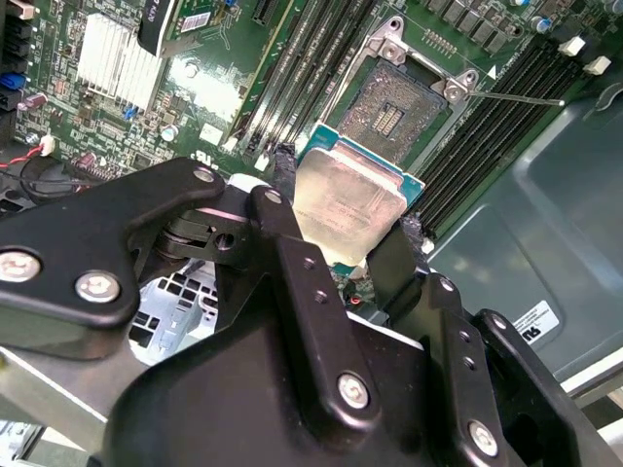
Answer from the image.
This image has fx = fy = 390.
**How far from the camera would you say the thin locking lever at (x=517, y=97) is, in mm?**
202

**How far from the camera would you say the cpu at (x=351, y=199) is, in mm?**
148

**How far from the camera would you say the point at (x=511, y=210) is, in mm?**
245

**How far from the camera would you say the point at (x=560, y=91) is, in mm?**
231

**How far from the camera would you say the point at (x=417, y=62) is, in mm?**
226

